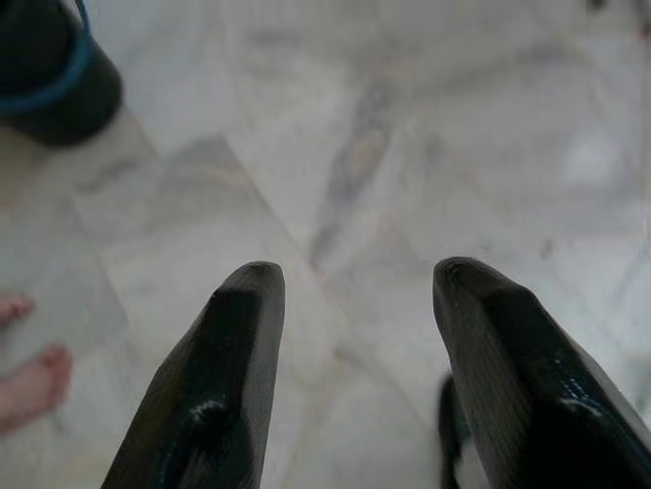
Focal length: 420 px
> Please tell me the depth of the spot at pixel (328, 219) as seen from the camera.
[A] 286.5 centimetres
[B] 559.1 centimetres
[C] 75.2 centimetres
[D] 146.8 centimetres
[C]
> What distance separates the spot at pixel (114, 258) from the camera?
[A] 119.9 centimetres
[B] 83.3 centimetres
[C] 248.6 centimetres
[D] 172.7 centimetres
[B]
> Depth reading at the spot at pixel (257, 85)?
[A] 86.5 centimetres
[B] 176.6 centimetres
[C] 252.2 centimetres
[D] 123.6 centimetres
[A]
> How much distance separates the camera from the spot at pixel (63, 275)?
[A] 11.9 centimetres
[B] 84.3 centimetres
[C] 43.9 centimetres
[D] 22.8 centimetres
[B]
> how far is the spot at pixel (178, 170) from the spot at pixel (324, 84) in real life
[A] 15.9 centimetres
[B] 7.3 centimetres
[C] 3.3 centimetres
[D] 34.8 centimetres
[D]
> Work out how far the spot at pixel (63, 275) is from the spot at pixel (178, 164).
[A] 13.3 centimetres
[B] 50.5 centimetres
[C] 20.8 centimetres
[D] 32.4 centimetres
[D]
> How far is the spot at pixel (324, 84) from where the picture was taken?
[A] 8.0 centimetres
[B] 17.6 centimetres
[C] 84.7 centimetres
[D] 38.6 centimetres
[C]
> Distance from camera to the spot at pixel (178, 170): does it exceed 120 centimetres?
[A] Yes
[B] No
[B]
